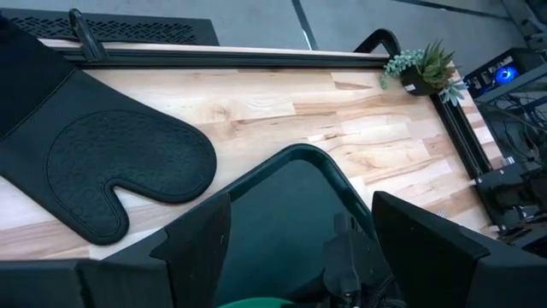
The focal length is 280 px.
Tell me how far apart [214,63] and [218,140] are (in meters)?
0.14

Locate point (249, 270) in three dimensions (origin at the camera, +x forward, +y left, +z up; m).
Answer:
(0.368, 0.036, -0.152)

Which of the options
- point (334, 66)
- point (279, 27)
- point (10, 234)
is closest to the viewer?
point (10, 234)

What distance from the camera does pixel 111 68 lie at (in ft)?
1.28

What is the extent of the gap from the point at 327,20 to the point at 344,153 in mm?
1636

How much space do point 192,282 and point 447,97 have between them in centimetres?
72.9

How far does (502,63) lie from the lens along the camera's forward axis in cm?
262.2

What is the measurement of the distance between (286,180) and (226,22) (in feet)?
4.20

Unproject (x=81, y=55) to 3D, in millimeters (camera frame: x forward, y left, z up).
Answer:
(370, 263, 137)

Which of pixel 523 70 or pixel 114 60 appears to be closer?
pixel 114 60

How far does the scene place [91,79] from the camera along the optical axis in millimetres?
360

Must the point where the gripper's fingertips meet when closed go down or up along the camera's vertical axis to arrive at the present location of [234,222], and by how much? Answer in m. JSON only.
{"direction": "down", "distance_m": 0.073}

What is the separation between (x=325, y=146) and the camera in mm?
504

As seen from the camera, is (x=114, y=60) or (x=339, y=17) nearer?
(x=114, y=60)

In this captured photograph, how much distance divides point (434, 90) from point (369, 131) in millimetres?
223

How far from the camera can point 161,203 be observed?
1.164 feet

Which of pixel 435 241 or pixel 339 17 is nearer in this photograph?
pixel 435 241

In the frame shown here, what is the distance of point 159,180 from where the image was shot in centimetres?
35.3

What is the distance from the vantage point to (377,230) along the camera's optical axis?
10.2 cm

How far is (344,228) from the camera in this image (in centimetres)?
32.5

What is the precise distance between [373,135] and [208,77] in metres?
0.35

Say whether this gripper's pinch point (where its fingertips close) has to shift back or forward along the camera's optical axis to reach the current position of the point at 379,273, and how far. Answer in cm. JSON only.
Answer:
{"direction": "forward", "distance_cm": 14.9}

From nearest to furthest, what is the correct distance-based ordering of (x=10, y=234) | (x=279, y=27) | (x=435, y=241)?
(x=435, y=241) → (x=10, y=234) → (x=279, y=27)

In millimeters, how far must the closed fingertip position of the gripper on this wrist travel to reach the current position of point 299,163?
355

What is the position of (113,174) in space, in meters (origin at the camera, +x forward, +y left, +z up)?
(0.333, 0.197, -0.022)

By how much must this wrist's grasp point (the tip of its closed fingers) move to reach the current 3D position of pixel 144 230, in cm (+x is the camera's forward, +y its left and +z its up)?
(22.6, 17.1, -7.1)

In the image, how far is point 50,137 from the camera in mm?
320
